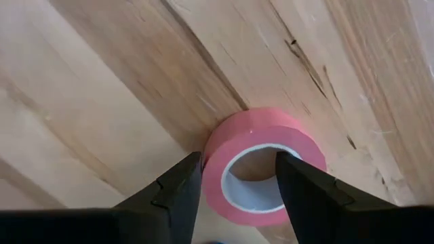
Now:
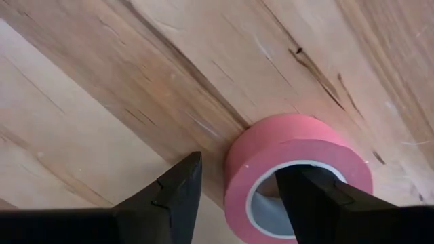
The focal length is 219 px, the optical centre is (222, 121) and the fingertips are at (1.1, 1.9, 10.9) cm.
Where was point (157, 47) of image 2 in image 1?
[172, 25]
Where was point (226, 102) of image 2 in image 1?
[228, 82]
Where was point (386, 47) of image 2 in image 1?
[363, 47]
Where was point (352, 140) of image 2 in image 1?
[331, 124]
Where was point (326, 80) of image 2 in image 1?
[313, 70]
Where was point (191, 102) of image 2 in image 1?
[197, 79]
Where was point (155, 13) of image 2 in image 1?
out of view
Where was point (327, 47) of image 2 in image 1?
[317, 41]
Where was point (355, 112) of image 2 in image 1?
[335, 100]
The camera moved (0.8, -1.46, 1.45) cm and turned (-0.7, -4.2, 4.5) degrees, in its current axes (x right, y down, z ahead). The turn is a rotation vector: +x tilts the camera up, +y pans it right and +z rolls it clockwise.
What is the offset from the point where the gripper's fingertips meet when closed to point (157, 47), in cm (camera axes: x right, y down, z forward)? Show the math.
In image 1: (172, 25)
Lens distortion: small
Corrected for the turn = (172, 25) rotated by (0.7, 4.2, -4.5) degrees = (181, 27)
Parallax in x = 181 − 157 = 24 px
Pixels from centre = 181 − 222 = -41 px
Depth = (focal length × move right − pixels from centre × move ahead) ÷ parallax = (219 × 0.8 − (-41) × 1.45) ÷ 24 = (175.2 − (-59.45)) ÷ 24 = 234.65 ÷ 24 = 9.8 cm
Right of the camera = (x − centre x) × depth ÷ focal length = (157 − 222) × 9.8 ÷ 219 = -2.9 cm
Down from the camera = (y − centre y) × depth ÷ focal length = (47 − 121) × 9.8 ÷ 219 = -3.3 cm
Offset = (right, down, depth) − fingertips = (-2.9, -3.3, 9.8) − (1.1, 1.9, 10.9) = (-4.0, -5.2, -1.1) cm
Between the fingers? no
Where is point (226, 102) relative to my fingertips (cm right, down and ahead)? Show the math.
In image 1: (228, 82)
Lens distortion: small
Corrected for the turn = (228, 82) rotated by (0.7, 4.2, -4.5) degrees = (241, 78)
Parallax in y = 78 − 102 = -24 px
Pixels from centre = 78 − 121 = -43 px
Depth = (focal length × move down − pixels from centre × move ahead) ÷ parallax = (219 × (-1.46) − (-43) × 1.45) ÷ (-24) = (-319.74 − (-62.35)) ÷ (-24) = -257.39 ÷ (-24) = 10.7 cm
Right of the camera = (x − centre x) × depth ÷ focal length = (226 − 222) × 10.7 ÷ 219 = 0.2 cm
Down from the camera = (y − centre y) × depth ÷ focal length = (102 − 121) × 10.7 ÷ 219 = -0.9 cm
Offset = (right, down, depth) − fingertips = (0.2, -0.9, 10.7) − (1.1, 1.9, 10.9) = (-0.9, -2.8, -0.2) cm
Between the fingers? no
